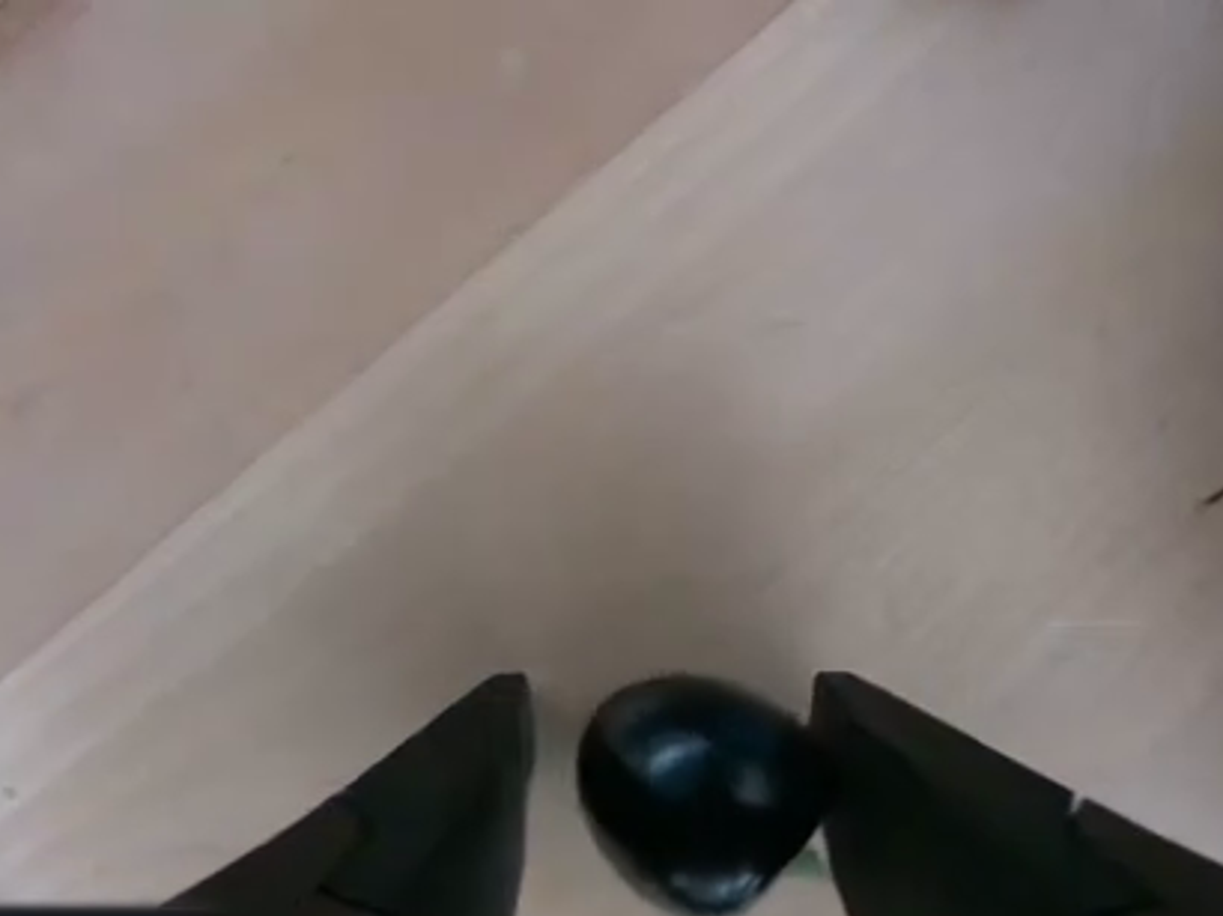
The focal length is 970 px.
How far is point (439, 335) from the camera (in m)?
0.100
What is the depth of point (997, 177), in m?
0.103
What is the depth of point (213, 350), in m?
0.098
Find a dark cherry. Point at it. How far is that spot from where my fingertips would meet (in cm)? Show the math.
Where the fingertips would meet: at (646, 716), depth ≈ 11.0 cm
Dark cherry: at (705, 774), depth ≈ 9.0 cm
Ahead = object depth - fingertip depth = 9.0 - 11.0 = -2.0 cm
Right of the fingertips ≈ 0.4 cm
Down from the fingertips ≈ 0.2 cm
Straight-line distance = sqrt(ahead^2 + right^2 + down^2) = sqrt((-2.0)^2 + 0.4^2 + 0.2^2) = 2.0 cm
